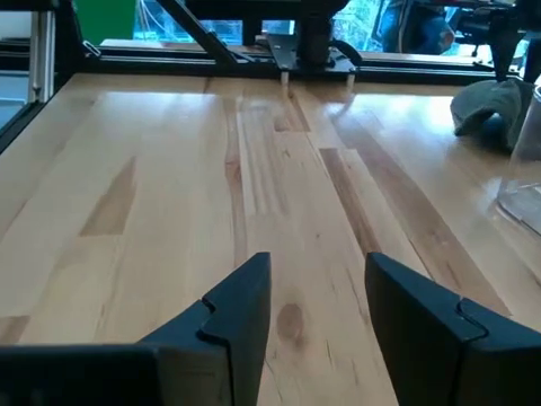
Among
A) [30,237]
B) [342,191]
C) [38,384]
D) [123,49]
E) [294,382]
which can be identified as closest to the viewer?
[38,384]

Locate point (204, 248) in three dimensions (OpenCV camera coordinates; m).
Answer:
(-0.048, 0.034, 0.275)

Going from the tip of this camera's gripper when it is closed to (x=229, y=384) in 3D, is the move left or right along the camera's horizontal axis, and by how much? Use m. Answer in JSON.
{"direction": "left", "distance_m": 0.023}

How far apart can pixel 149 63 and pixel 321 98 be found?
10.35 inches

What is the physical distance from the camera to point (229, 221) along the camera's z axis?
301 millimetres

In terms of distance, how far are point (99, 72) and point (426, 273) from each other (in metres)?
0.53

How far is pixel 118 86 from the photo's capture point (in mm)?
518

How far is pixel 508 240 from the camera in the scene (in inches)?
11.71

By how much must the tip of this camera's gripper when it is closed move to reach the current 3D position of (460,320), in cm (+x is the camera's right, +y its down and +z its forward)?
(1.8, 0.2, -4.5)

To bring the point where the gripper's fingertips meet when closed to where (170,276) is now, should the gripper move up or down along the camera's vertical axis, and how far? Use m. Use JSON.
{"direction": "down", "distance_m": 0.031}

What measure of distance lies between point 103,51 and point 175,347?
0.64 m

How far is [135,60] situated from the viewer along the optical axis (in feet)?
1.83

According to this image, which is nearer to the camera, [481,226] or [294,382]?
[294,382]

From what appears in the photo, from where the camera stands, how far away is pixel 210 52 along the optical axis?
55.4 centimetres

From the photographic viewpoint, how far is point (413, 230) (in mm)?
302

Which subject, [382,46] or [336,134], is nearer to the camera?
[336,134]

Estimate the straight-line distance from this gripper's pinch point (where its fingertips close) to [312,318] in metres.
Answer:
0.13

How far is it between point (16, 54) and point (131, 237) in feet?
1.44

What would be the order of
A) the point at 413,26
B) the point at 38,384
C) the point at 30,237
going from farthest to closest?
the point at 413,26 → the point at 30,237 → the point at 38,384

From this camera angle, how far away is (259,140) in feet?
1.36

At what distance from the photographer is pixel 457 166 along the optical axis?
0.40 metres

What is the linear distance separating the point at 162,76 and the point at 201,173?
0.28 m

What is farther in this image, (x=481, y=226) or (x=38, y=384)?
(x=481, y=226)

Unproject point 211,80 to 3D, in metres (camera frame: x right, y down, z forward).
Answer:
(-0.088, -0.184, 0.556)

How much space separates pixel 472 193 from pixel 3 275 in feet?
1.30

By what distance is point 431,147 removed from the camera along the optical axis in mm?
426

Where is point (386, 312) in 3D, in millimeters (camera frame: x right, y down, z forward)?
(28, 27, 88)
